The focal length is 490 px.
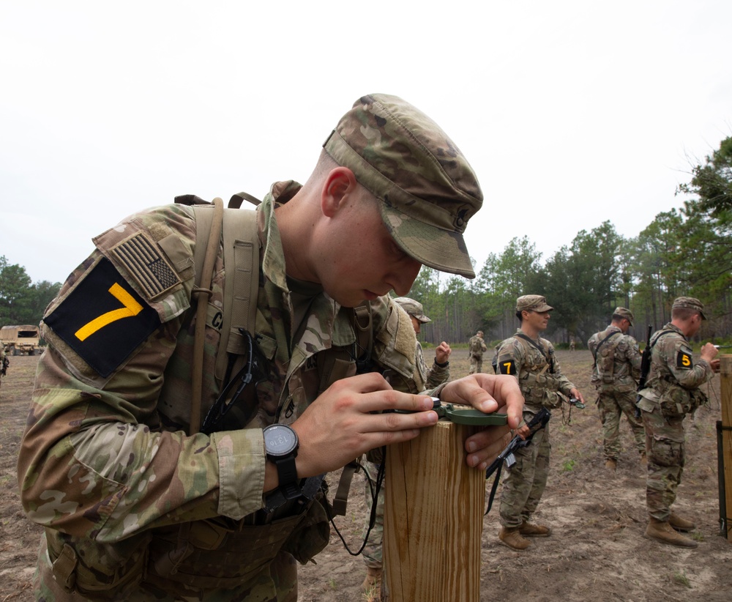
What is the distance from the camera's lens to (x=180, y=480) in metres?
1.14

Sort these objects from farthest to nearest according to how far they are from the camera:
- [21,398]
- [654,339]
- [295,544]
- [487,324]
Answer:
[487,324]
[21,398]
[654,339]
[295,544]

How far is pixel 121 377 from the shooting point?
118 cm

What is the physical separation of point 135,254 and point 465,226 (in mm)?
936

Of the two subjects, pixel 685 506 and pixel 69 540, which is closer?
pixel 69 540

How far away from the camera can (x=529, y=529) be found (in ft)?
19.2

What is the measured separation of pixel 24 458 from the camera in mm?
1119

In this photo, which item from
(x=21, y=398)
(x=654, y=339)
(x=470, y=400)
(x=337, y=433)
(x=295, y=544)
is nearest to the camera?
(x=337, y=433)

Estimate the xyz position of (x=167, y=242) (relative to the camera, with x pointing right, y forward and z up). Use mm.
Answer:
(-528, 1310, 157)

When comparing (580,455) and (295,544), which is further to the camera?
(580,455)

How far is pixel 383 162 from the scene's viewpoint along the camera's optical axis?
1.39 meters

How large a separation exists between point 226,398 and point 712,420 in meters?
13.3

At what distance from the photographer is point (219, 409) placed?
1.42 metres

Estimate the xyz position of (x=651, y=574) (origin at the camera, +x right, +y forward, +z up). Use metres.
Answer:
(2.86, 4.95, -2.75)

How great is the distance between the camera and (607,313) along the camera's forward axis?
4081cm

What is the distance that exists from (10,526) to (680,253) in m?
23.3

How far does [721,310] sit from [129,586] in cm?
2437

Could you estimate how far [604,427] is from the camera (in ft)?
28.0

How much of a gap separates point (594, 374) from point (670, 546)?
439 cm

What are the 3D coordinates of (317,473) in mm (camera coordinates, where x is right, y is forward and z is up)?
(-121, 1226, -429)

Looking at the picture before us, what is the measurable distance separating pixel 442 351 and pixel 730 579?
371 centimetres

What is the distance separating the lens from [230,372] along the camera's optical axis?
57.7 inches

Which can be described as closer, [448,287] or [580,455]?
[580,455]
